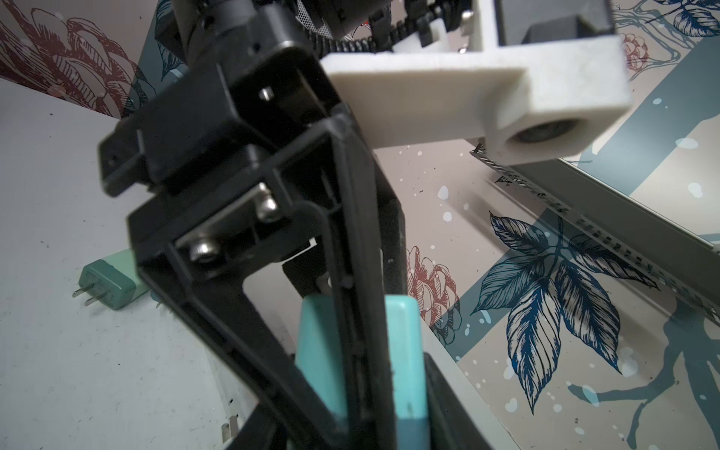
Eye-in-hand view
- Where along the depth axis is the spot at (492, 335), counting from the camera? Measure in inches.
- 21.7 inches.
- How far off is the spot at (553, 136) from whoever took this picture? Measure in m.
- 0.083 meters.
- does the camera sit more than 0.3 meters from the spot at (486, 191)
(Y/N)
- Y.
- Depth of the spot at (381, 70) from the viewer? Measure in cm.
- 7.6 centimeters.
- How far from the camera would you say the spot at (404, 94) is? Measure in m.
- 0.083 meters.
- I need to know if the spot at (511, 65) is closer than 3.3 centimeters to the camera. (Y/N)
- N.
